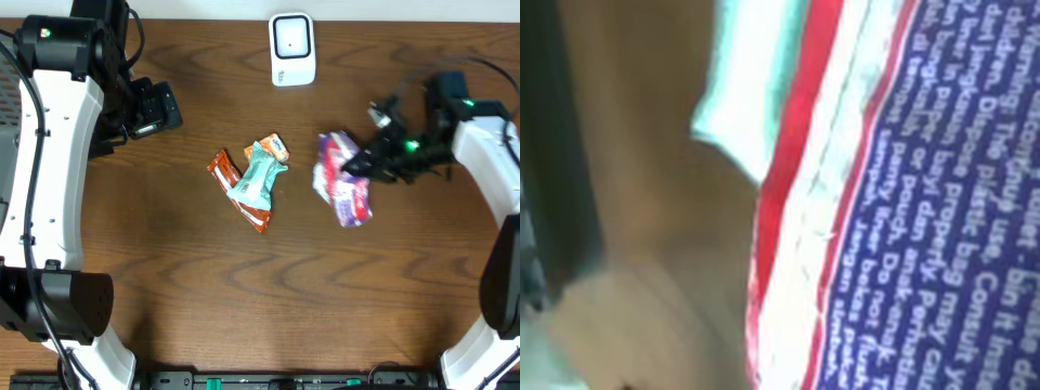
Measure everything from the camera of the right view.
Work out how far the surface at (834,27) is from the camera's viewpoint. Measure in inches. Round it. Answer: approx. 3 in
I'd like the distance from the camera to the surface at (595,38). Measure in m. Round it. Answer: approx. 0.52 m
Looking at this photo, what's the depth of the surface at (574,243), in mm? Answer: approx. 640 mm
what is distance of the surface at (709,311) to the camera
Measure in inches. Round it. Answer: approx. 20 in
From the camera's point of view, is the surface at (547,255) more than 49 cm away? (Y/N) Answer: Y
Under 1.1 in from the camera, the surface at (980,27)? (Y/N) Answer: N
